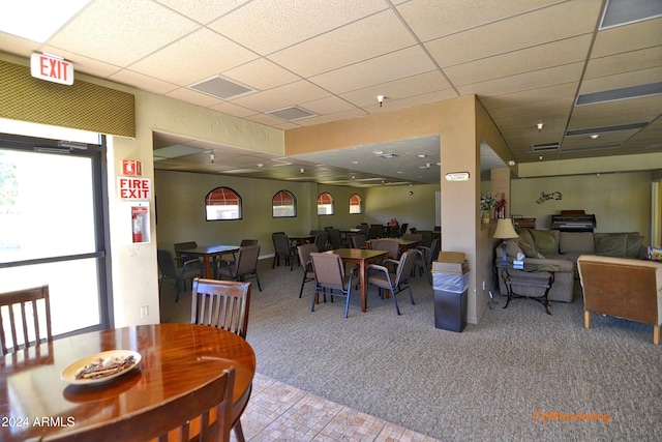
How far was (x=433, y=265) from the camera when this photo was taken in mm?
3602

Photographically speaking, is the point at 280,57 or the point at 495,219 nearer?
the point at 280,57

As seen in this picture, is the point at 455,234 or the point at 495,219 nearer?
the point at 455,234

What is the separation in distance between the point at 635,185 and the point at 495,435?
1017cm

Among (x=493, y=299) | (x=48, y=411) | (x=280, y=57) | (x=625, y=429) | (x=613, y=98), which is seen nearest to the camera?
(x=48, y=411)

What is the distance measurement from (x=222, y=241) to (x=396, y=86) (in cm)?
668

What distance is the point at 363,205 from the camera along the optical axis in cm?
1510

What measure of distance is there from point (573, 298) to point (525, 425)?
3689mm

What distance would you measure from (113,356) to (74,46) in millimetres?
2428

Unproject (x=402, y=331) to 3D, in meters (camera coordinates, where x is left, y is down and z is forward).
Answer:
(-0.83, 1.28, 3.59)

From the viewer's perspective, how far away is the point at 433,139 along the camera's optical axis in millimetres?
4156

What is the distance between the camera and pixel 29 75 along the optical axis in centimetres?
254

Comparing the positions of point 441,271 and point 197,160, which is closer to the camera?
point 441,271

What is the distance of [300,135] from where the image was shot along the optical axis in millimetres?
5086

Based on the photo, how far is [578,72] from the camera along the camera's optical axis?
9.90 feet

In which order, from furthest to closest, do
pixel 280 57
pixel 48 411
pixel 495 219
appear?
pixel 495 219, pixel 280 57, pixel 48 411

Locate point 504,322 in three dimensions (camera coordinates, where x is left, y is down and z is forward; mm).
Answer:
(-2128, 1245, 3807)

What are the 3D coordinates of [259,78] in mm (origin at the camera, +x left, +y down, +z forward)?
(714, -1417, 3076)

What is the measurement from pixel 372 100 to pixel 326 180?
6.71m

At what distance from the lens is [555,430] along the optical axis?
1960mm

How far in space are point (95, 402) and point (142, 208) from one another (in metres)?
2.64

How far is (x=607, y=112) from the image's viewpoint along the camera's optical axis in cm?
423

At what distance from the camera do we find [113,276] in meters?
3.24
